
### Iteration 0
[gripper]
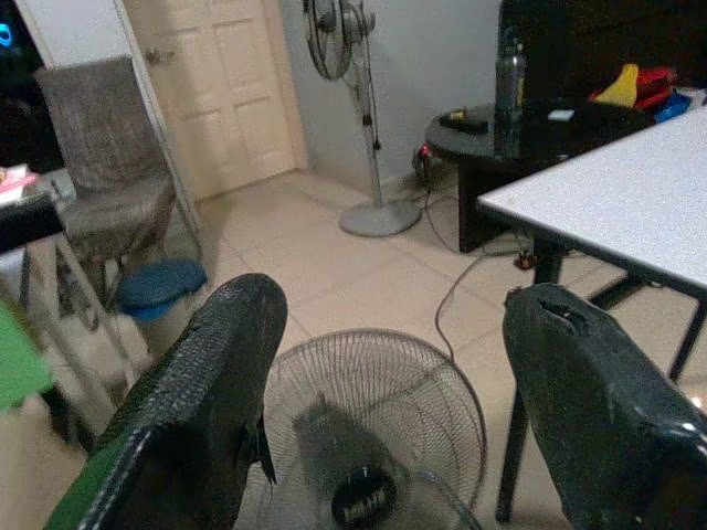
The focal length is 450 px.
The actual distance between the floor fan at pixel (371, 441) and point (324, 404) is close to 83 millimeters.

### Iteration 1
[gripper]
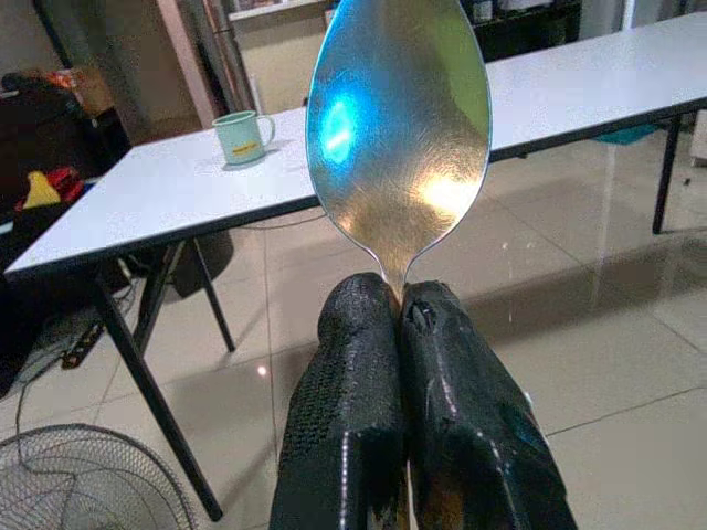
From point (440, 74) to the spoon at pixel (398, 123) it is 14 millimeters.
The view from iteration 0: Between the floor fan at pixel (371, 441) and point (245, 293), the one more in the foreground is point (245, 293).
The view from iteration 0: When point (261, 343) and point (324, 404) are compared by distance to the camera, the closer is point (261, 343).
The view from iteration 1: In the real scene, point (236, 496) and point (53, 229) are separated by 639 millimeters, point to point.
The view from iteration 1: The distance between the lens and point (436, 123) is 105 millimeters.
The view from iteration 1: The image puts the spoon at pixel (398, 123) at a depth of 108 millimeters.
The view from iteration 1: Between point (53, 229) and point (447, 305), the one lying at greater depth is point (53, 229).
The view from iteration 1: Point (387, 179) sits 108 millimeters from the camera.
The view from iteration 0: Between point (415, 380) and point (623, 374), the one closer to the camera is point (623, 374).
